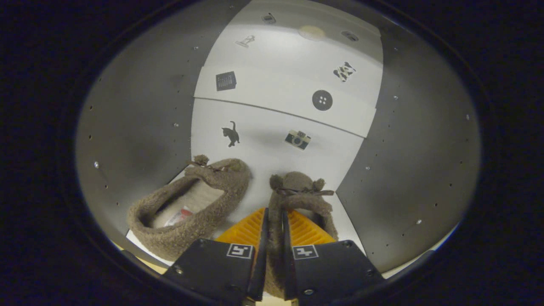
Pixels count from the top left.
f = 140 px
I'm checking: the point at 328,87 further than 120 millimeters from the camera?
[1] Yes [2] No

1

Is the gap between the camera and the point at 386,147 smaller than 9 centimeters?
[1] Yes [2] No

2

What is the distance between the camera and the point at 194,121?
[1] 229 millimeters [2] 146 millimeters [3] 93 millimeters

1

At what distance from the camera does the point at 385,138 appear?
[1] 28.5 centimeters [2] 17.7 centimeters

2

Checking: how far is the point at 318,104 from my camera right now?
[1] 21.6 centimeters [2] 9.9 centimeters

1

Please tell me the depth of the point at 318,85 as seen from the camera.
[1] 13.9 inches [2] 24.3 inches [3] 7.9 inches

3

